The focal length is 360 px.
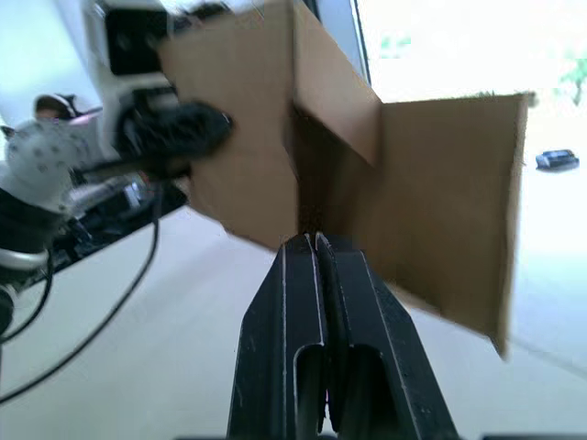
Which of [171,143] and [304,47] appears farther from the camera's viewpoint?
[171,143]

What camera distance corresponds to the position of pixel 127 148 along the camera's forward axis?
217mm

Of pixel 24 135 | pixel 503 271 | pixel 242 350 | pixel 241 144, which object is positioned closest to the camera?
pixel 242 350

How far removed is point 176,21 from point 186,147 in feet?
0.281

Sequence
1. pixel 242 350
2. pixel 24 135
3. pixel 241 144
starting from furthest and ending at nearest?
pixel 24 135 > pixel 241 144 > pixel 242 350

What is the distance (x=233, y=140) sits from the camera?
17.1 centimetres

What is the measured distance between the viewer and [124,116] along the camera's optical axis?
21.0 centimetres

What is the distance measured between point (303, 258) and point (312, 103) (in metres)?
0.063

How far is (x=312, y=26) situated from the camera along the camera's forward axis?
119 mm

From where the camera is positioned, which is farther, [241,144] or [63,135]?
[63,135]

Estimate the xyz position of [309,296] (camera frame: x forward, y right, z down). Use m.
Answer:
(0.067, 0.003, 0.015)

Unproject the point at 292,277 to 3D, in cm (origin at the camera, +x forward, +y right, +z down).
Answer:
(7.1, 0.0, 1.2)

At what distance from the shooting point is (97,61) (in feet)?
0.671

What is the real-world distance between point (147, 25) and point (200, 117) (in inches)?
2.78

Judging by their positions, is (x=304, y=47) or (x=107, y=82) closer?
(x=304, y=47)

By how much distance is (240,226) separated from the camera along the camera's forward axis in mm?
188

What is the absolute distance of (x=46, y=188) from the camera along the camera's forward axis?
0.883ft

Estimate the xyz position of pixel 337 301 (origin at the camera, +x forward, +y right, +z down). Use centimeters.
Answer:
(6.7, 0.8, 1.6)

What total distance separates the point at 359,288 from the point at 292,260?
1.5 centimetres

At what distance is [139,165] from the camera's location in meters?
0.205

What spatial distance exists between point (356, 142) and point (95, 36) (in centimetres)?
16.4

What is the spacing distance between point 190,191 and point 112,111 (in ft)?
0.210

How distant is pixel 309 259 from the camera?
7.5 centimetres
